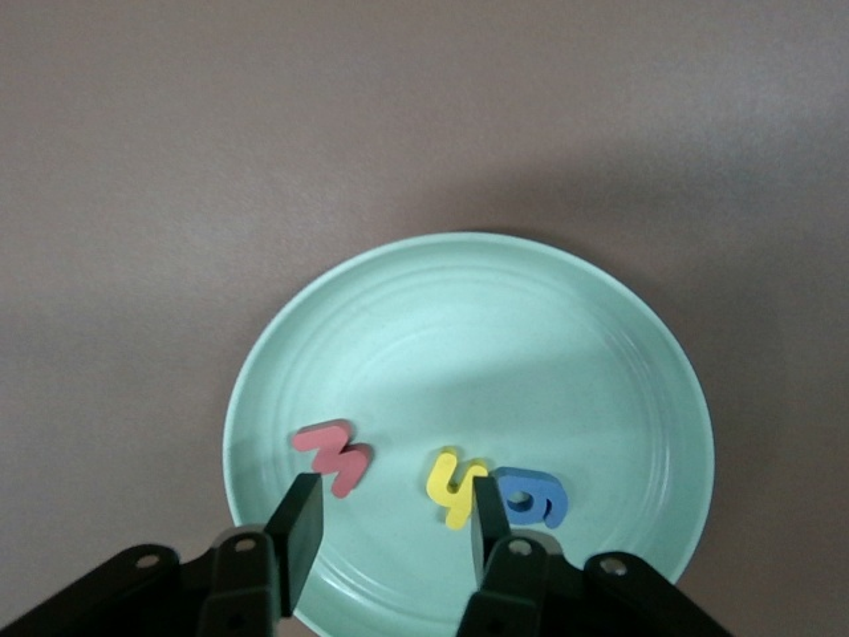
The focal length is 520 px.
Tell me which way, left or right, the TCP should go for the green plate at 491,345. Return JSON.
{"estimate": "right"}
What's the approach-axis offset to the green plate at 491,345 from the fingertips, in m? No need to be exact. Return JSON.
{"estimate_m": 0.06}
